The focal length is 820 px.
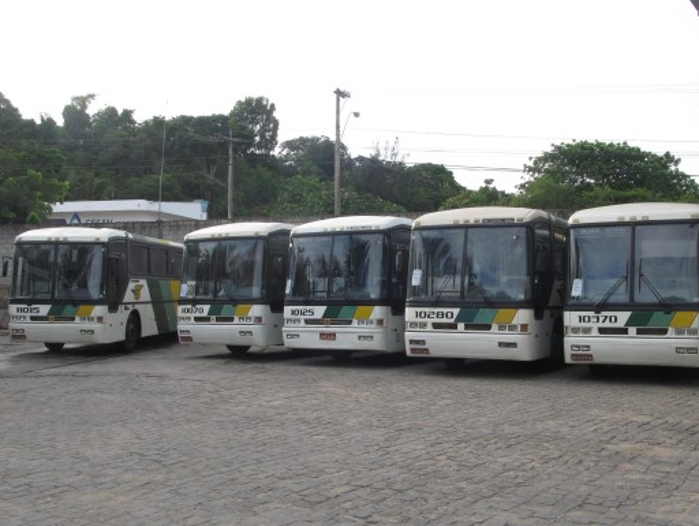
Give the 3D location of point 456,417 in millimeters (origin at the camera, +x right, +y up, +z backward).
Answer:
(1261, -1815, -9631)

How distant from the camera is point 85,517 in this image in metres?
5.65

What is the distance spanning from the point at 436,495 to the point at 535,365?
33.0 feet

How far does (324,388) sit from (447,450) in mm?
4873

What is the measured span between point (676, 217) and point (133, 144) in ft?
220

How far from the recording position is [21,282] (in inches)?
726

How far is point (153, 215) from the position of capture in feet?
223

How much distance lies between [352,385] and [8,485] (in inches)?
266

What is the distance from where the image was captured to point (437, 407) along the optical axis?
1041 centimetres

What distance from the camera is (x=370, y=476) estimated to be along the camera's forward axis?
6.73m

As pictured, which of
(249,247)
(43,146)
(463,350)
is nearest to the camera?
(463,350)

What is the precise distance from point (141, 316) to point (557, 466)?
49.6 feet

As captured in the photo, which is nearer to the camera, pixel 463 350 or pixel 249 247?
pixel 463 350

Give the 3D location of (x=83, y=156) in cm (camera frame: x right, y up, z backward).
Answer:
(-2461, 986, -7733)

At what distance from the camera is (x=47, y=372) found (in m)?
15.3

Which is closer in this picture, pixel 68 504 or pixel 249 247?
pixel 68 504

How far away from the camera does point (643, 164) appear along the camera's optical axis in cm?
5843

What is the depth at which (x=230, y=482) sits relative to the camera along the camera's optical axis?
656 centimetres

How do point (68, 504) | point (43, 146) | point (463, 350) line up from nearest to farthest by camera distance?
point (68, 504) → point (463, 350) → point (43, 146)

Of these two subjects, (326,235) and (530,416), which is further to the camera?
(326,235)

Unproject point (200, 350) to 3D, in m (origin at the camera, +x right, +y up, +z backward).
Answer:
(-3.64, -2.13, -20.16)

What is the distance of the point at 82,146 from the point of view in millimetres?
76721

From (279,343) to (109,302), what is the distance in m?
4.23
